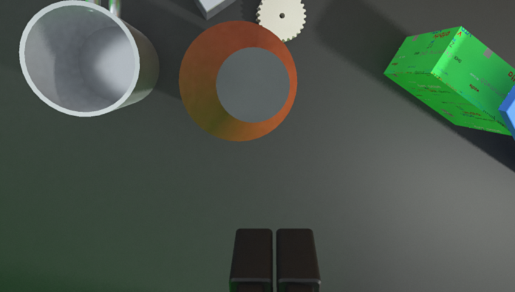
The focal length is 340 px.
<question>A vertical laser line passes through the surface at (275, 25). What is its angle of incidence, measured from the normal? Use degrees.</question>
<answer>approximately 0 degrees</answer>
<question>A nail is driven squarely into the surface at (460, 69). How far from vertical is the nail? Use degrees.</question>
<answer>approximately 0 degrees</answer>
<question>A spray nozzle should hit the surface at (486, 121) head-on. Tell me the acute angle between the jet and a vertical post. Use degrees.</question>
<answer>approximately 90 degrees</answer>
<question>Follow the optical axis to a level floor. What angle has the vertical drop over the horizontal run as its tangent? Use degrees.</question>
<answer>approximately 76 degrees</answer>
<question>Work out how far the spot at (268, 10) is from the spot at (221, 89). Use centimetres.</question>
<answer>approximately 21.2 cm</answer>
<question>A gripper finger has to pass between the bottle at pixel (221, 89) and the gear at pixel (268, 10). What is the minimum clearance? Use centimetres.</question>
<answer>approximately 2.2 cm</answer>
